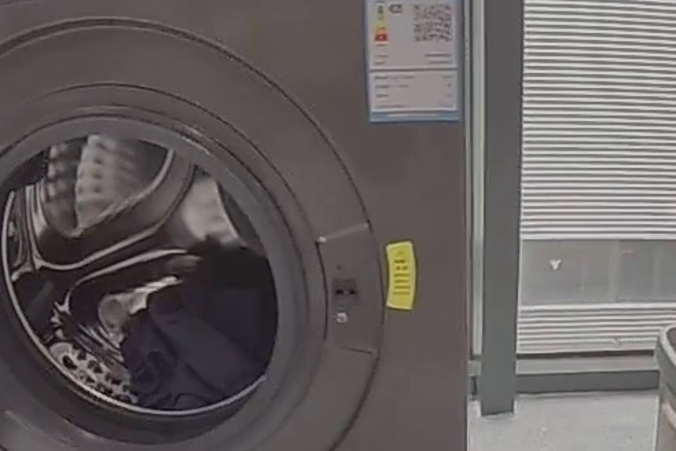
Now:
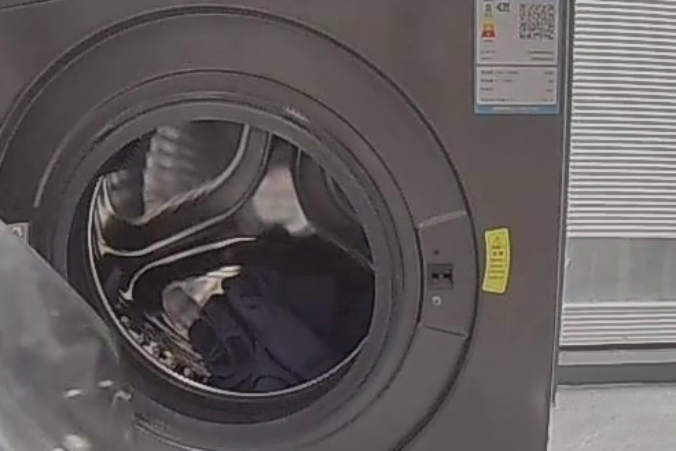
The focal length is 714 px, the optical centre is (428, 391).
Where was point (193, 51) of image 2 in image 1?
[84, 66]
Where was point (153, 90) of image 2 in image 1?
[50, 105]
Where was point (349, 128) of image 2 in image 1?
[244, 140]
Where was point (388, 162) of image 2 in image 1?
[285, 175]
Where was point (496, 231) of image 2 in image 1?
[399, 245]
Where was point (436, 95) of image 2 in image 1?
[329, 104]
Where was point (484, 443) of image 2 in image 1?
out of view
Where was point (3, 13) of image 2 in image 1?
out of view
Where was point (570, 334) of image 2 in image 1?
[532, 342]
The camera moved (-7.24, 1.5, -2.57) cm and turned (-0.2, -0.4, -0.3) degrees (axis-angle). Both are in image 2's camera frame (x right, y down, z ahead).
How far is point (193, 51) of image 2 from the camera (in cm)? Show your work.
In image 1: (84, 66)
Lens distortion: too large to triangulate
Estimated depth ≈ 50.8 cm
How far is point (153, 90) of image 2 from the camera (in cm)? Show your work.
In image 1: (50, 105)
Lens distortion: too large to triangulate
Estimated depth ≈ 52.2 cm
